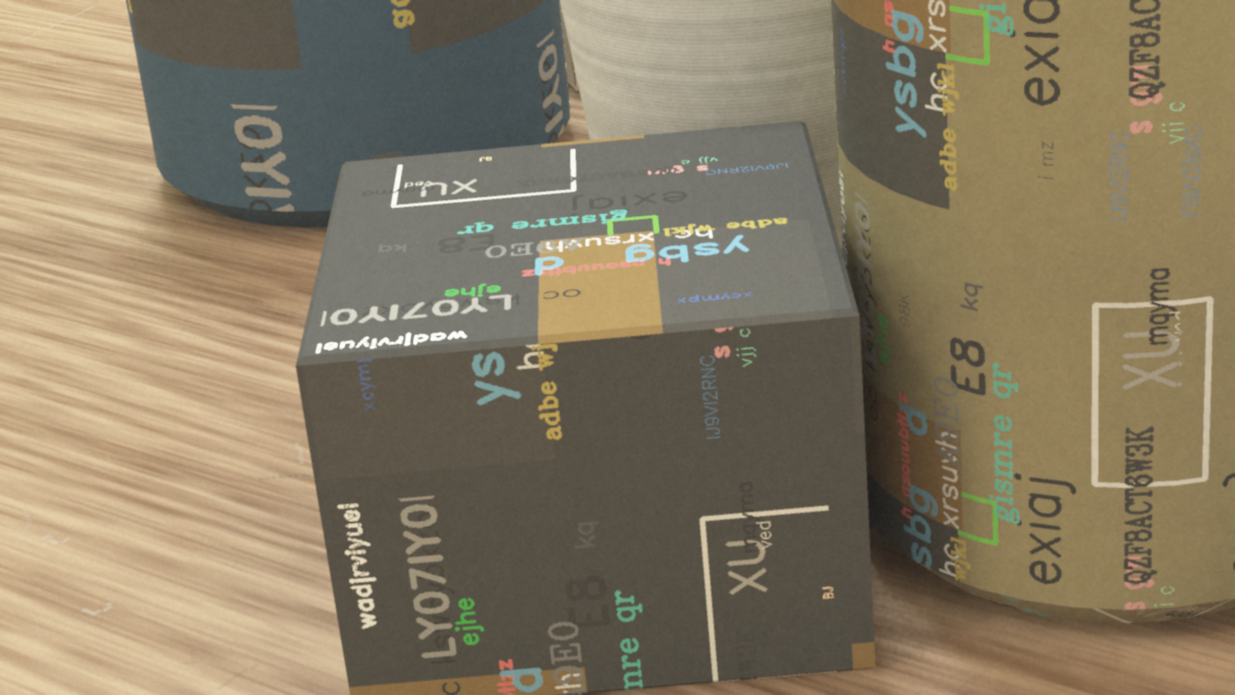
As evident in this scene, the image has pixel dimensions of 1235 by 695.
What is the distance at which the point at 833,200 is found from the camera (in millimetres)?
368

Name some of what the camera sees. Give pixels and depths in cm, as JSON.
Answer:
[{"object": "box", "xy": [589, 417], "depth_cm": 28.3}]

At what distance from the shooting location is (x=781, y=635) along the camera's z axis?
297mm

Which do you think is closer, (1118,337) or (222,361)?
(1118,337)

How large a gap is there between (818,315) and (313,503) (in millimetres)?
107

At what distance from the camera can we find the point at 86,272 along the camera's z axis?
0.444 metres

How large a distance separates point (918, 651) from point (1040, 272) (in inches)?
2.20

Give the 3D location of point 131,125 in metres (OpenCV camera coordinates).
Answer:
(-0.109, -0.050, 0.518)

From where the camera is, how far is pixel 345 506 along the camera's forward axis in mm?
288

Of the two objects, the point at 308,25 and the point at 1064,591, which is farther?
the point at 308,25

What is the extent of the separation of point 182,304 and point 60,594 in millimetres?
100

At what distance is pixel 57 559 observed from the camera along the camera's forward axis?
345mm

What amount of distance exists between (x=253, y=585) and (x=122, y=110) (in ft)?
0.728

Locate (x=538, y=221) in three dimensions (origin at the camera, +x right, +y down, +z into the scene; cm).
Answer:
(-1.1, -1.7, 31.1)

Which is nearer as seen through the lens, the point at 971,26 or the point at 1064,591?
the point at 971,26

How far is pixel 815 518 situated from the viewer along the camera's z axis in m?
0.290

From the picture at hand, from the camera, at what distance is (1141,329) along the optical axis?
0.918 feet

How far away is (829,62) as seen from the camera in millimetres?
355
